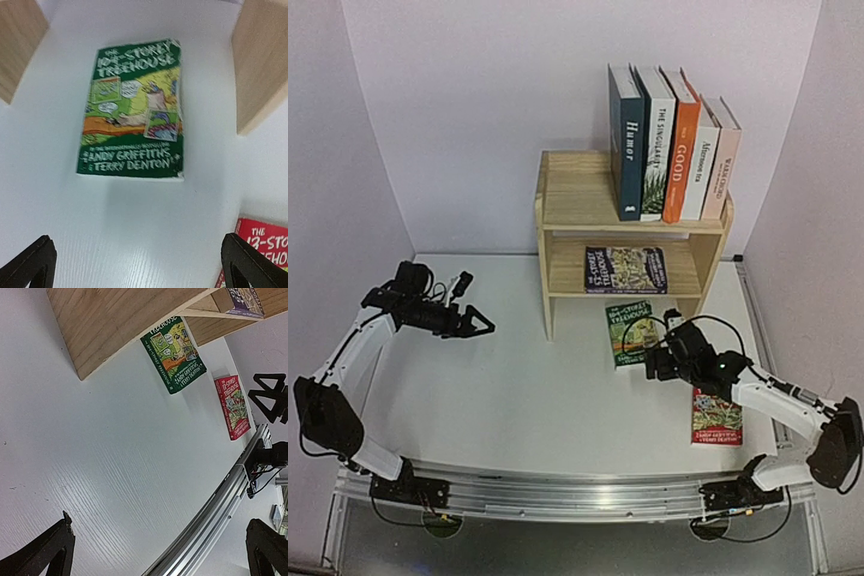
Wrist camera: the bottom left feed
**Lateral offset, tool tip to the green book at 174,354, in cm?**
Something like 2.7 centimeters to the right.

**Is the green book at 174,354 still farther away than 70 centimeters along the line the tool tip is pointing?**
No

